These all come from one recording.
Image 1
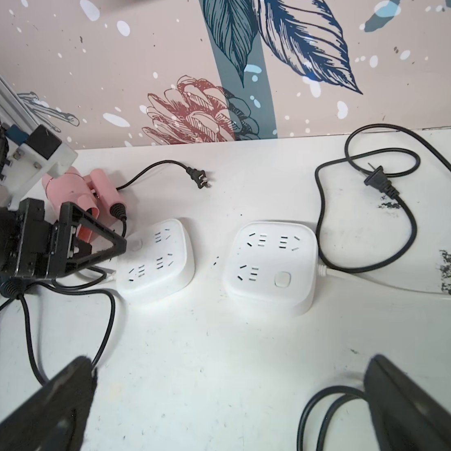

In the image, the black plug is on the right.
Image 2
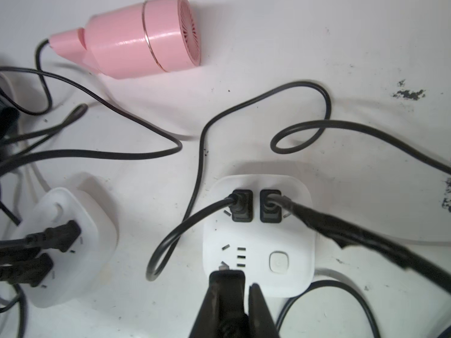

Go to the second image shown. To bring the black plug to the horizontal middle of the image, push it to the right.
